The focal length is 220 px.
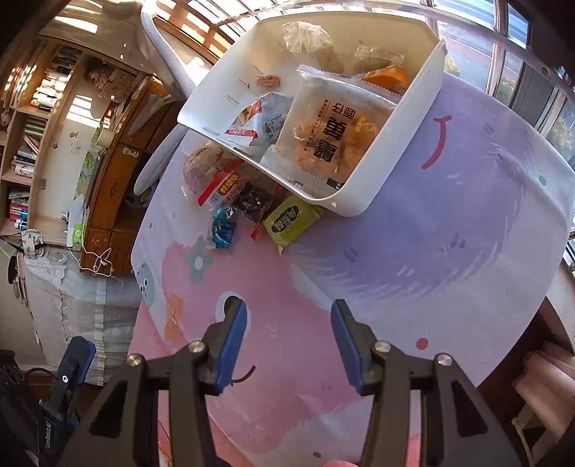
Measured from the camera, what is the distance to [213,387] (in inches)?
2.45

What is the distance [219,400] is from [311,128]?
0.405 meters

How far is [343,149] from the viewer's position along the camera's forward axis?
0.169m

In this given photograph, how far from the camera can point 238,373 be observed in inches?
10.76

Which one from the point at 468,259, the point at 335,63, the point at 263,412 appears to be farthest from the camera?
the point at 263,412

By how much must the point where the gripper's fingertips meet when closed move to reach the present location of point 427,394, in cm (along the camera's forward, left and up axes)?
(-7.1, -5.3, -2.1)

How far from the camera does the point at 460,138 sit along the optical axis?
0.159m

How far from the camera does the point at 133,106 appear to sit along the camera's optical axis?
0.646m

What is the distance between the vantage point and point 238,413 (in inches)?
10.56

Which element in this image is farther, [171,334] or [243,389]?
[171,334]

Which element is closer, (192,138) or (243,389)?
(243,389)

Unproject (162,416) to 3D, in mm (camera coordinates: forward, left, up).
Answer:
(496, 435, -587)

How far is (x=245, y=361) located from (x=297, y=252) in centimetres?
16.7

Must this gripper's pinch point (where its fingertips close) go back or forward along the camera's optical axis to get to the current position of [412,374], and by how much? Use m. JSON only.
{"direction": "back", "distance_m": 0.066}

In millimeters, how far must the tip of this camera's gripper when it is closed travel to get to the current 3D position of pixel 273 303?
131

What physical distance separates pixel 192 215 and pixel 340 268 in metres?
0.270

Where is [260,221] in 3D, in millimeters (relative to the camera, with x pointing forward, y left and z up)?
(251, 33, 30)

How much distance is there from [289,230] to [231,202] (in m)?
0.080

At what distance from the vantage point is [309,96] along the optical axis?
15.5cm

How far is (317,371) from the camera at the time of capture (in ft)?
0.715

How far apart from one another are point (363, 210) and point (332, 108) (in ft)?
0.330

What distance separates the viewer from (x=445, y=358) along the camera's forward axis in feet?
0.206

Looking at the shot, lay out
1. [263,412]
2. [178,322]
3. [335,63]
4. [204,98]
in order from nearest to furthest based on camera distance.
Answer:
1. [335,63]
2. [263,412]
3. [204,98]
4. [178,322]

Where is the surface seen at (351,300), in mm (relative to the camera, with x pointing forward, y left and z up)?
(210, -63, -54)

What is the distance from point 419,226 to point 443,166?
0.229 ft

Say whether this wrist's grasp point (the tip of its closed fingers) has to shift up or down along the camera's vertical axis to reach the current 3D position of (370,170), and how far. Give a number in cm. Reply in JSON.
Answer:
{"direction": "up", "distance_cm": 9.3}

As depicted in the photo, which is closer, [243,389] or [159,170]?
[243,389]
